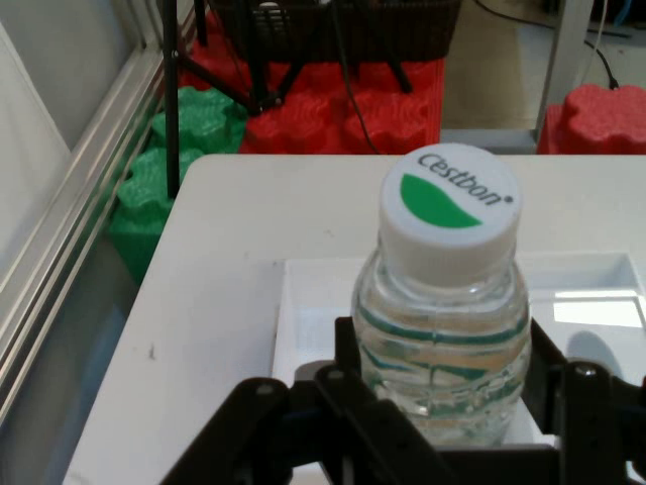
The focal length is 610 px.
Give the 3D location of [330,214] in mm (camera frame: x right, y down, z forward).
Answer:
(8, -32, 707)

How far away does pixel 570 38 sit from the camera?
1186 mm

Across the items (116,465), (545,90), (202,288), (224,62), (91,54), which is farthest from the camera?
(545,90)

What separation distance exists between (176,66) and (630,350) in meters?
0.576

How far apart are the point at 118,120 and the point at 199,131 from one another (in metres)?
0.118

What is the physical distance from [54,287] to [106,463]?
0.268 metres

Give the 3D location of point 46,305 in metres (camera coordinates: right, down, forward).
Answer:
(-0.321, 0.074, 0.716)

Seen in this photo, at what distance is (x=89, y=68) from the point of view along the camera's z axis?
36.29 inches

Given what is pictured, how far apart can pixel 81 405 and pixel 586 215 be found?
78.8cm

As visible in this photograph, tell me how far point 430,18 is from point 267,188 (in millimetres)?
376

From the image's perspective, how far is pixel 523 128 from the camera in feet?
5.172

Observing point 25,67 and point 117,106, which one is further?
point 117,106

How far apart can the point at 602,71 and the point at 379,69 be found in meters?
0.985

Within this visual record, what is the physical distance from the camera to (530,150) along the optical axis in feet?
4.666

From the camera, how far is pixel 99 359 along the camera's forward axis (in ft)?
3.338

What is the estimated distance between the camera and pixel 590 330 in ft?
1.589

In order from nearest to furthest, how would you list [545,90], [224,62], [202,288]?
[202,288] < [224,62] < [545,90]

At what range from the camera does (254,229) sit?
70.3cm

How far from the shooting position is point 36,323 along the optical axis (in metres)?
0.699

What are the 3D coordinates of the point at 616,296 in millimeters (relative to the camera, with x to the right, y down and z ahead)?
(237, 44, 499)

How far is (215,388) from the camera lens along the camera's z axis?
0.574 metres

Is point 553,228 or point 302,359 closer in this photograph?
point 302,359

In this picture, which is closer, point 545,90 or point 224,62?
point 224,62
